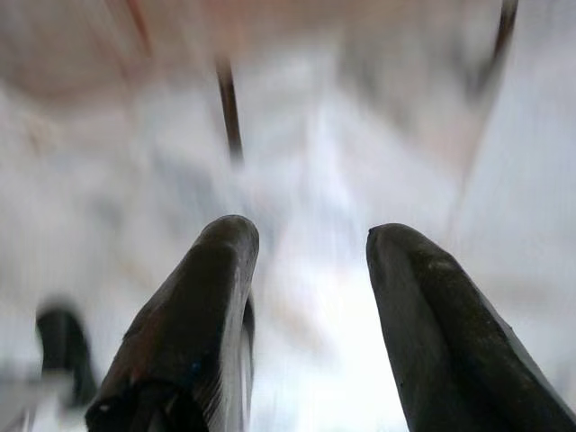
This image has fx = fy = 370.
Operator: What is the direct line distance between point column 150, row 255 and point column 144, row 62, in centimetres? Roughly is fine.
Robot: 38 centimetres
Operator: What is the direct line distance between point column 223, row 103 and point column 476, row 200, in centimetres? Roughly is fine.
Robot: 49 centimetres
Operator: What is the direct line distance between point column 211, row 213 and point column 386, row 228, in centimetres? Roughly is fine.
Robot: 58 centimetres
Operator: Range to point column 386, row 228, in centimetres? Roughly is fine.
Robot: 10 centimetres
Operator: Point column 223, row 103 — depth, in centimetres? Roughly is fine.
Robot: 53 centimetres
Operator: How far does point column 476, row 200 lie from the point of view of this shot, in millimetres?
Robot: 681 millimetres
